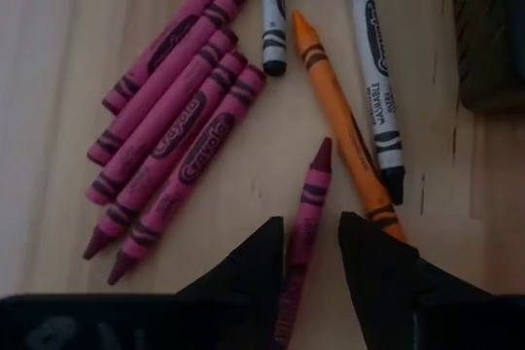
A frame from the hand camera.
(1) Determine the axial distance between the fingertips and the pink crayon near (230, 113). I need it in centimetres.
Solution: 1.6 centimetres
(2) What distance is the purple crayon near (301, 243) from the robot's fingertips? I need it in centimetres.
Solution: 0.8 centimetres
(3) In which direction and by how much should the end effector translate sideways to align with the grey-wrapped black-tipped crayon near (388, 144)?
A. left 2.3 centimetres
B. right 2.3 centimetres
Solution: B.
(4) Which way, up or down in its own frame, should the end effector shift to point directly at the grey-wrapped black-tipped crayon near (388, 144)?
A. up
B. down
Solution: A.
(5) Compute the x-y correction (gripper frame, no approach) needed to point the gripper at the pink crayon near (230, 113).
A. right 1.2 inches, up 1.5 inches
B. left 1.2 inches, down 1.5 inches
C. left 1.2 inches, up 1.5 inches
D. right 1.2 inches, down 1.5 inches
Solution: C.
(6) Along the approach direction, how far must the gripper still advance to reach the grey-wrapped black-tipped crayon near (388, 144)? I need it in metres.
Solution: 0.006 metres
